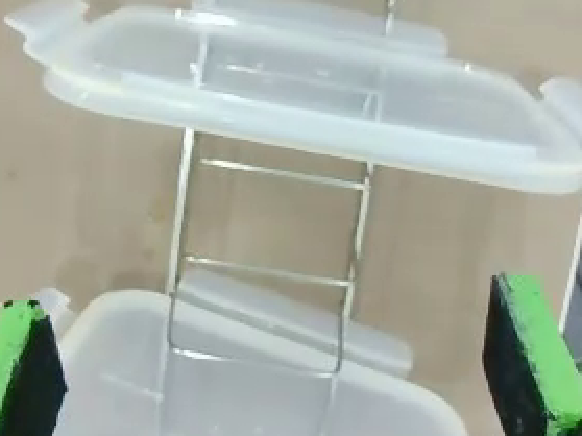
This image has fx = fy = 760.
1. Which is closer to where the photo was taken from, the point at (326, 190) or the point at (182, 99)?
point at (182, 99)
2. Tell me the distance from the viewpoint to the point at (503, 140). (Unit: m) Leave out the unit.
0.222
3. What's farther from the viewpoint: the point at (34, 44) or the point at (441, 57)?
point at (441, 57)
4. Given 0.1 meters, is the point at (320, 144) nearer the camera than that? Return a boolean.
False
